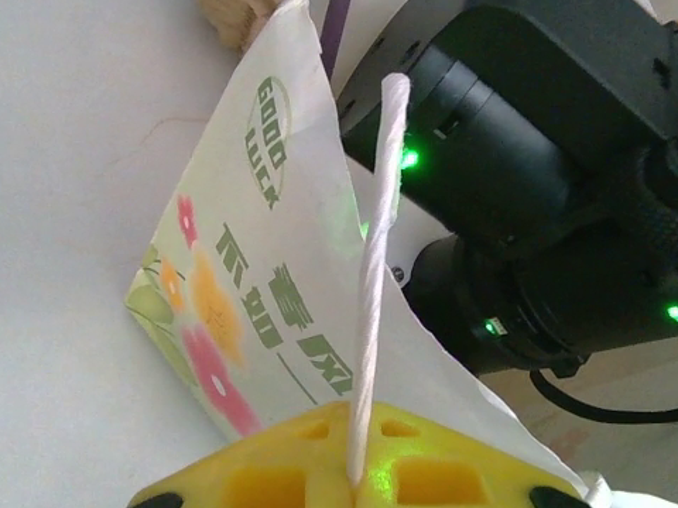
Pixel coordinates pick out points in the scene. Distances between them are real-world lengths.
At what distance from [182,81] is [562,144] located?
14.91 inches

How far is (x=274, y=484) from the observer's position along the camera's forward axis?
0.075 meters

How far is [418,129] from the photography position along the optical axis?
124 millimetres

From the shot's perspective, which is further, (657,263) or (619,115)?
(657,263)

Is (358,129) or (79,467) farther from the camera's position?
(79,467)

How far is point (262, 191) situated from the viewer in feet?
0.469

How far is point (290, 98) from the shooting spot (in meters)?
0.122

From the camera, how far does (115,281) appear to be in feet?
1.205

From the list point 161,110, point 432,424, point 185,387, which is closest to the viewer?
point 432,424

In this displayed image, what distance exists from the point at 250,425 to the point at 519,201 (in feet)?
0.544

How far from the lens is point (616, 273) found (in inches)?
5.86

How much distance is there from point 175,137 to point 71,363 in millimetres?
178

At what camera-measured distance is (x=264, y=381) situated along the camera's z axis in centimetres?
20.8

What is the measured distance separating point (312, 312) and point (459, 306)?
70mm

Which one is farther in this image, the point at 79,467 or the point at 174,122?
the point at 174,122

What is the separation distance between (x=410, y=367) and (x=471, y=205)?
43 millimetres

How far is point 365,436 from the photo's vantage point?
3.00 inches

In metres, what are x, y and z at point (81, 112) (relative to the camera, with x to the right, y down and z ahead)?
(-0.187, -0.103, 0.399)

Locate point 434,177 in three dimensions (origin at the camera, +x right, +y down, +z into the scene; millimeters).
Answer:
(23, -19, 134)

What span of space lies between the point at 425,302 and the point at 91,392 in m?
0.233

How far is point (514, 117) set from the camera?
12.2 cm

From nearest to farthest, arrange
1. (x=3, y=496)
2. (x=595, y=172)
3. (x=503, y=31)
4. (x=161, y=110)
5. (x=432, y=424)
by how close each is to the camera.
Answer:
1. (x=432, y=424)
2. (x=503, y=31)
3. (x=595, y=172)
4. (x=3, y=496)
5. (x=161, y=110)

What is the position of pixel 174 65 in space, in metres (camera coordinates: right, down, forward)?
(-0.133, -0.152, 0.442)
